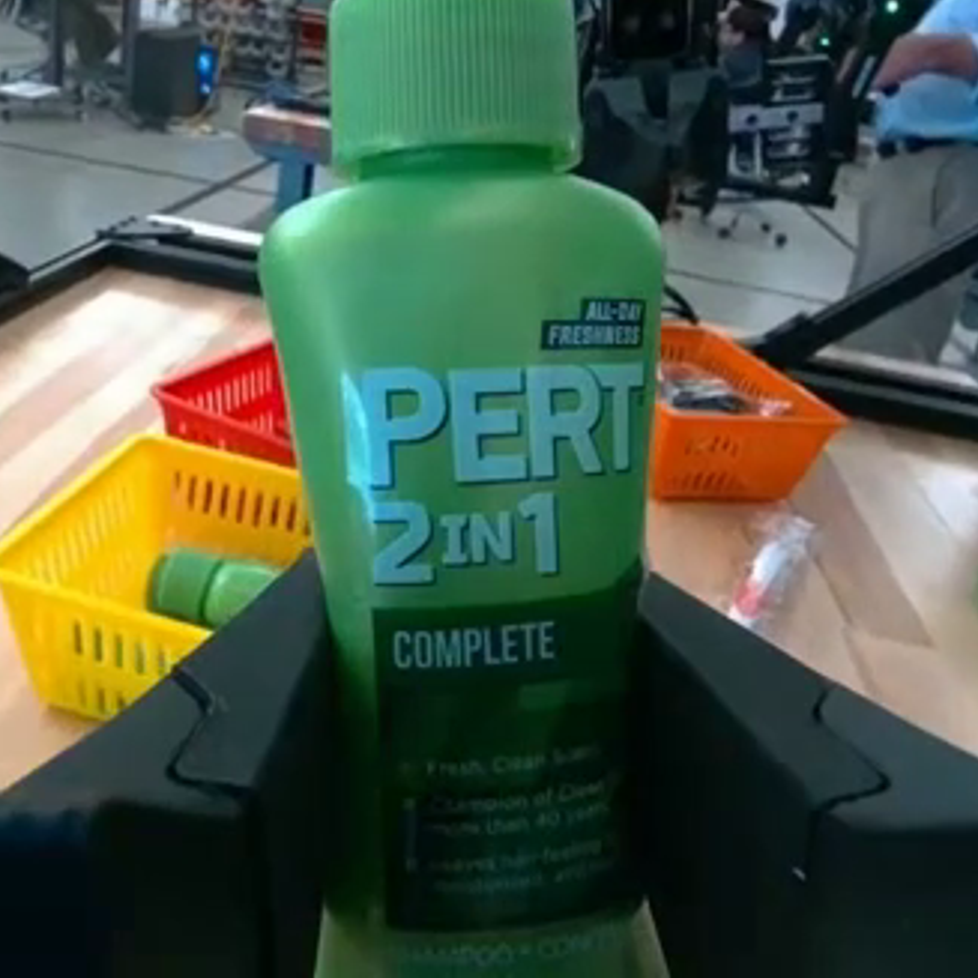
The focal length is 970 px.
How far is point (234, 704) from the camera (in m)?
0.070
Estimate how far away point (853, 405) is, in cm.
83.4
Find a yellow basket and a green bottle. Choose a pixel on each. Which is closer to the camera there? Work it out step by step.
Yellow basket: at (171, 494), depth ~ 45.4 cm
Green bottle: at (465, 276), depth ~ 7.9 cm
Depths: 7.9 < 45.4
Closer to the camera: green bottle
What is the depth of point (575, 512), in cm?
8.1
